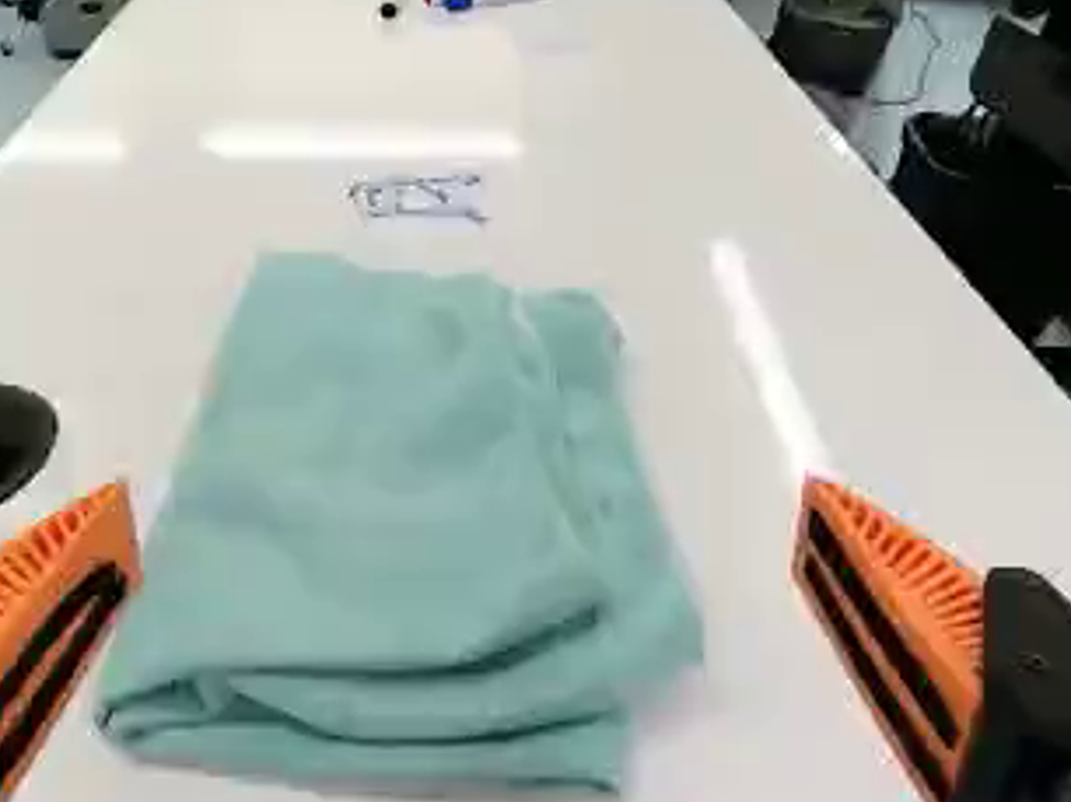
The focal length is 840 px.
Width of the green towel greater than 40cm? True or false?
false

